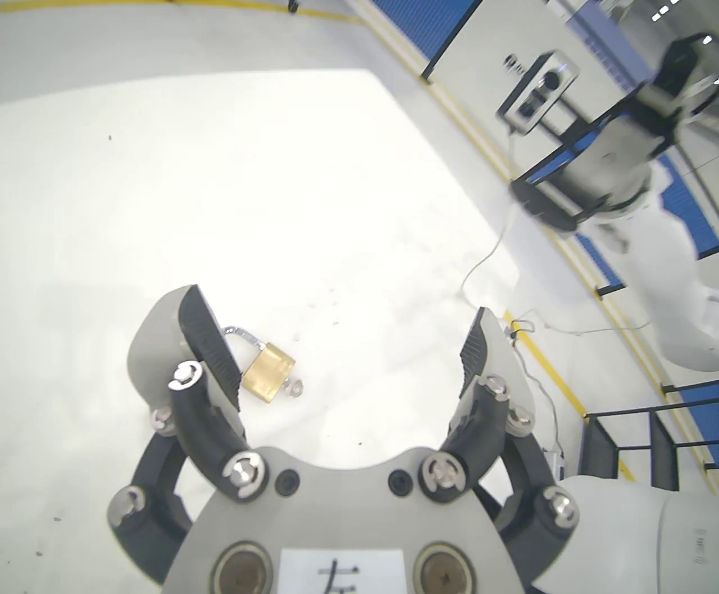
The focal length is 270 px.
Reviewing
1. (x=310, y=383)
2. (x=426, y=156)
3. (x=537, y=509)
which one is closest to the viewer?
(x=537, y=509)

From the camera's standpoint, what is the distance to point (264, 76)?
404mm

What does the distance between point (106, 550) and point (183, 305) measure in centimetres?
21.8

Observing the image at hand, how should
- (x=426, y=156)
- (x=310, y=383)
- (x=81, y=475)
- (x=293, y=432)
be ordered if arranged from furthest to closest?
(x=426, y=156) > (x=310, y=383) > (x=293, y=432) > (x=81, y=475)

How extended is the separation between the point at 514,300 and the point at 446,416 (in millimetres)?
1809

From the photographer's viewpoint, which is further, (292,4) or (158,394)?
(292,4)

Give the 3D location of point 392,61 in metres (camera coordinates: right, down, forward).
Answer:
(0.385, -2.113, 2.322)

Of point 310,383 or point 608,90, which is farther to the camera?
point 608,90

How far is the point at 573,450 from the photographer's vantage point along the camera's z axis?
62.88 inches

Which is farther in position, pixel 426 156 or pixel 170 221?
pixel 426 156

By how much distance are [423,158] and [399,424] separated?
51.4 centimetres

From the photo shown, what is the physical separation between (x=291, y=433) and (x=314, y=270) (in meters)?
0.178

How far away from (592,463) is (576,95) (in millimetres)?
2677

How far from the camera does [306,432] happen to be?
0.853 feet

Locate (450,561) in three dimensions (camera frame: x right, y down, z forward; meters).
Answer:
(0.018, 0.049, 0.046)

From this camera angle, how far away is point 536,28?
72.49 inches

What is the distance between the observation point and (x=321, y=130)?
42.4 cm

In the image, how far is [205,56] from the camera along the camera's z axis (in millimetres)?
1277

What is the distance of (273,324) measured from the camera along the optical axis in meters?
0.279

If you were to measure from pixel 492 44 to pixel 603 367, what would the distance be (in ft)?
9.497

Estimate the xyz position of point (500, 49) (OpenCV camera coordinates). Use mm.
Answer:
(1240, -2029, 2047)

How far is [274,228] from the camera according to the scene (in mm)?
318

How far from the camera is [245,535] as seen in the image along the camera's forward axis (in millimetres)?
50
